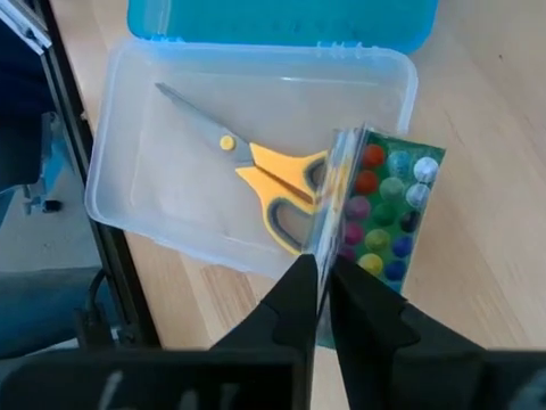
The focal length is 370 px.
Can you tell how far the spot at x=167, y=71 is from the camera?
29.9 cm.
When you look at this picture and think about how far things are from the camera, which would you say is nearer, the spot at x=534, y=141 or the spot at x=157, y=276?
The spot at x=534, y=141.
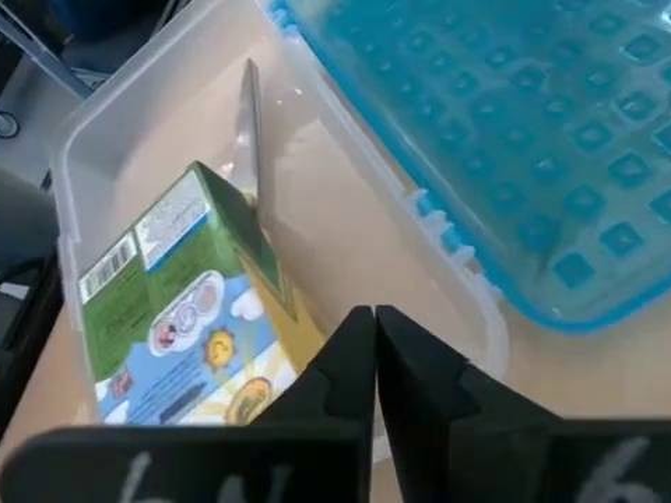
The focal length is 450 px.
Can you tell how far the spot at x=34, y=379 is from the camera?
22.8 cm.
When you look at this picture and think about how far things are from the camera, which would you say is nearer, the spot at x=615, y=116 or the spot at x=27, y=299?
The spot at x=615, y=116.
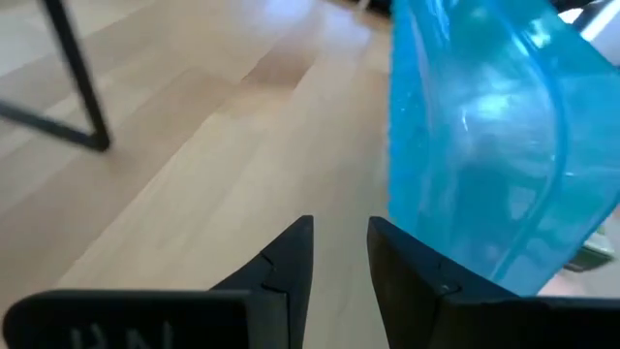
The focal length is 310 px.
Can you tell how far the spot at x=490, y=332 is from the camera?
4.3 cm.
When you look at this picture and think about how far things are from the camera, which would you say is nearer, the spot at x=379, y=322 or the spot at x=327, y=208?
The spot at x=379, y=322.
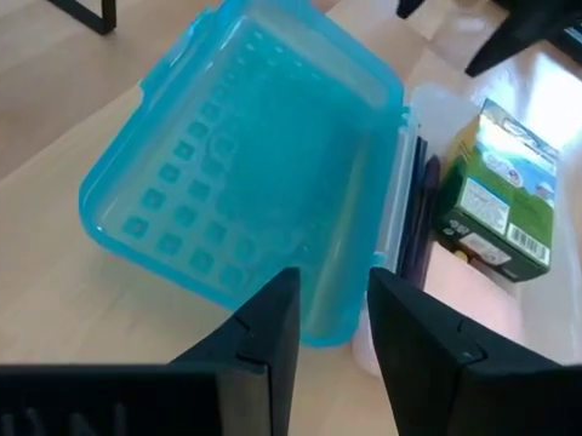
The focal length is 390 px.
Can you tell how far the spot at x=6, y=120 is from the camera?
19.8 cm.
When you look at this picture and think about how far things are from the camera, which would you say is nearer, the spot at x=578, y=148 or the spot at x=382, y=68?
The spot at x=382, y=68.
